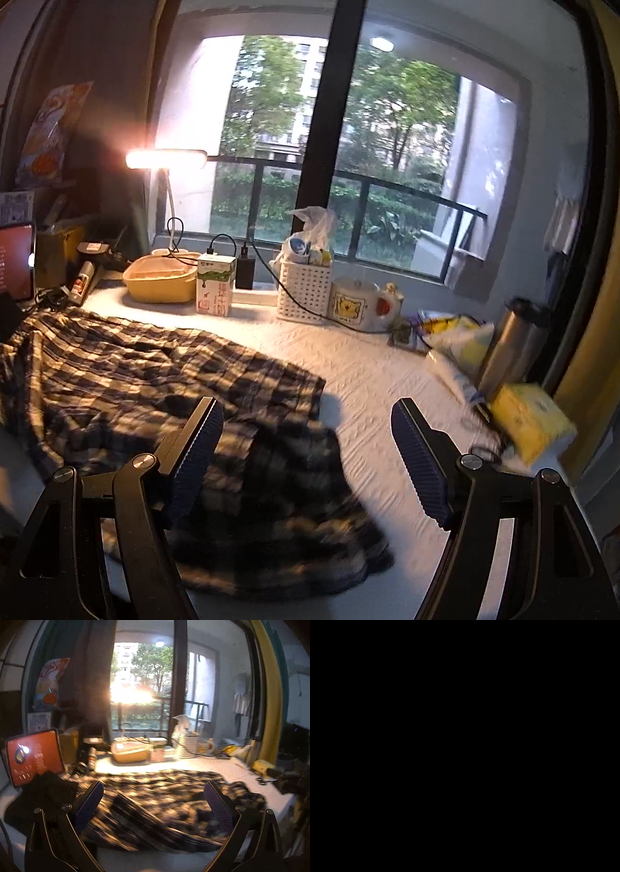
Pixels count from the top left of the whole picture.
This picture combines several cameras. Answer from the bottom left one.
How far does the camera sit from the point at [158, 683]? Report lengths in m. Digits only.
0.68
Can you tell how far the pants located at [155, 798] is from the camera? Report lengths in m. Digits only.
0.28
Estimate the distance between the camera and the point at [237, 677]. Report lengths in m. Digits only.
1.36
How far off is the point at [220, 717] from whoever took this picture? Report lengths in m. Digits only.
2.11
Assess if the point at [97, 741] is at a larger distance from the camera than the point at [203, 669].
nope
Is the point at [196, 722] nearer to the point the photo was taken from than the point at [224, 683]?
nope
